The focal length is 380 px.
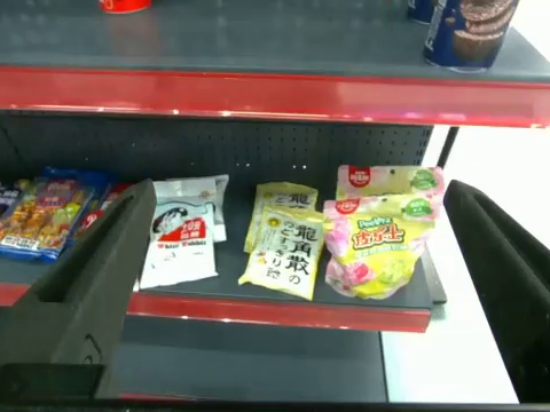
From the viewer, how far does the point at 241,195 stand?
2.679 feet

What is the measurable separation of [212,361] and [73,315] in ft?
3.403

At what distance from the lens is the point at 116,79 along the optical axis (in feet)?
1.101

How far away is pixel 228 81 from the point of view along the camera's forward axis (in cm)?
33.1

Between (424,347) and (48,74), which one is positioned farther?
(424,347)

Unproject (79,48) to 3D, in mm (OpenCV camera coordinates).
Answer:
(-193, -156, 369)

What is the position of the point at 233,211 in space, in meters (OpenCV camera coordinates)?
(-0.086, 0.012, 0.785)

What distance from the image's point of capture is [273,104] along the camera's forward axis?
1.106 feet

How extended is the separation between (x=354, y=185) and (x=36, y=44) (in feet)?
1.453

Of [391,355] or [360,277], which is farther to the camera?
[391,355]

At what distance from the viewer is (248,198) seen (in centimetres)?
81.2

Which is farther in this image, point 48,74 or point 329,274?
point 329,274

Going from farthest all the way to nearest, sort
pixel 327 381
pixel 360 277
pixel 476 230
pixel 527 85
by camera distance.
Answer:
pixel 327 381 → pixel 360 277 → pixel 527 85 → pixel 476 230

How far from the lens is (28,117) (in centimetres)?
76.1

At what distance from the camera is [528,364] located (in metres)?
0.084

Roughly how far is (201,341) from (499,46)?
978 millimetres

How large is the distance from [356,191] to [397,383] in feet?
2.241

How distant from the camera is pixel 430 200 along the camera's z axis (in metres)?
0.539

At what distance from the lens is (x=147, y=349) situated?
3.400ft

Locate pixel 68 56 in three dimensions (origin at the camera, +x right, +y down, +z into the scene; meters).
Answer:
(-0.194, -0.141, 0.350)

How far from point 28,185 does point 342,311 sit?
2.302ft

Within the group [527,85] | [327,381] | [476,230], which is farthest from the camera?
[327,381]

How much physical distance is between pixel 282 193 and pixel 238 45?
46.3cm
